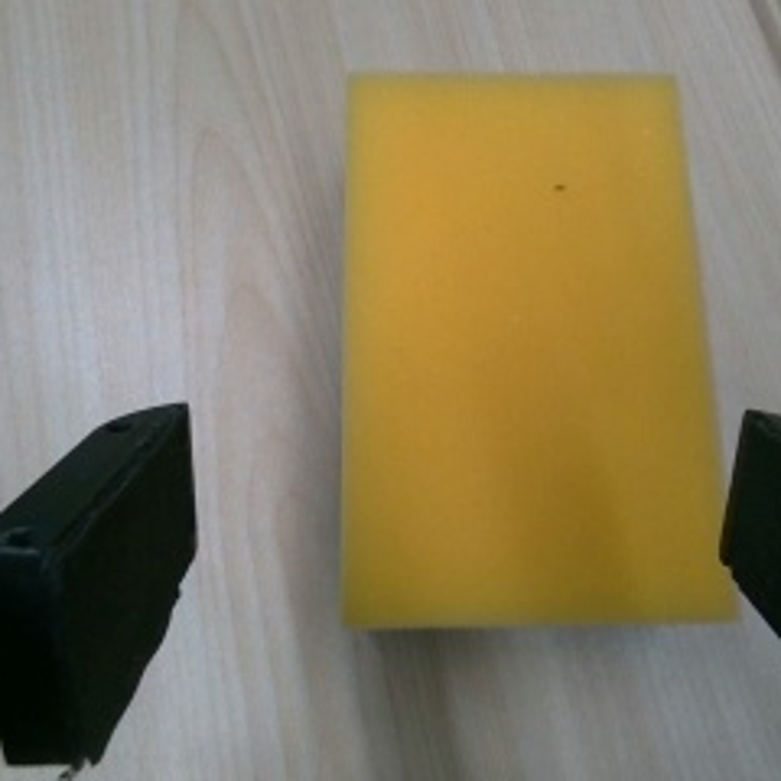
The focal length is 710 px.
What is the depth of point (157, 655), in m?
0.151
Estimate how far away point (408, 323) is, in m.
0.131
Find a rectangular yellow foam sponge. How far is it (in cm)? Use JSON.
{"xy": [532, 460], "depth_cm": 12.5}
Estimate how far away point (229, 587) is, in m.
0.154
